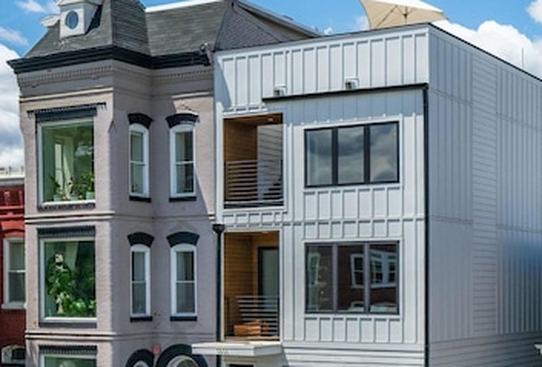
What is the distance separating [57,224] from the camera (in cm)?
2898

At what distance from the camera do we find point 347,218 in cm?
2531

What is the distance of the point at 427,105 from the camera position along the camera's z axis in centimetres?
2459

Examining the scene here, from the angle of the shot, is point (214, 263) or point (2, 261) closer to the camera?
point (214, 263)

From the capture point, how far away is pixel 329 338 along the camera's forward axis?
25.4 metres

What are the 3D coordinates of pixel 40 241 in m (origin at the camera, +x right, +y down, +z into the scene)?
(-6.48, 1.65, 29.35)

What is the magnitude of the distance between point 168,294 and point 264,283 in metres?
2.74

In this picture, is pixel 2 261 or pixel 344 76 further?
pixel 2 261

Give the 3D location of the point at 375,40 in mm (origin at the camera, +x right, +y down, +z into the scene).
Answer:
(2591, -3538, 25530)

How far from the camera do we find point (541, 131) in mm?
31061

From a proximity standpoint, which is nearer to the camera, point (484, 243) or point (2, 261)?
point (484, 243)

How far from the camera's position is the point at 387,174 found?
81.9 ft

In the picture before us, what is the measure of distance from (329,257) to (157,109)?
23.0 feet

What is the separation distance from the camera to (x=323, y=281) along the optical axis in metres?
25.7

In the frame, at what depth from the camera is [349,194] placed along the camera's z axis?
25321 millimetres

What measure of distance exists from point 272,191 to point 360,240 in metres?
3.53

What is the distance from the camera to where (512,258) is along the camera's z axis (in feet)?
95.1

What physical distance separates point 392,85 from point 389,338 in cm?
618

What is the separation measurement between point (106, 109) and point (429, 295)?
10.2m

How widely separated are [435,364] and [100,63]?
12.1 m

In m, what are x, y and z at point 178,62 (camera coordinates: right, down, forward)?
(-2.52, -3.33, 28.68)
